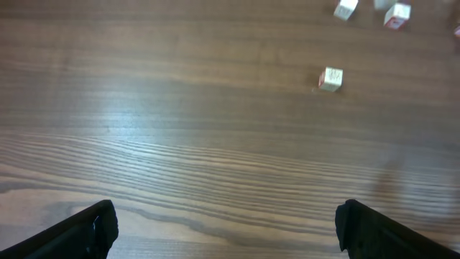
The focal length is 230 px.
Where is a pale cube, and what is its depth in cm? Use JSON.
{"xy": [331, 76], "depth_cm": 40.6}
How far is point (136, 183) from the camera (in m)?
0.39
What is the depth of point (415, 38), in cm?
46.9
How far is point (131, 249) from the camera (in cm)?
36.0
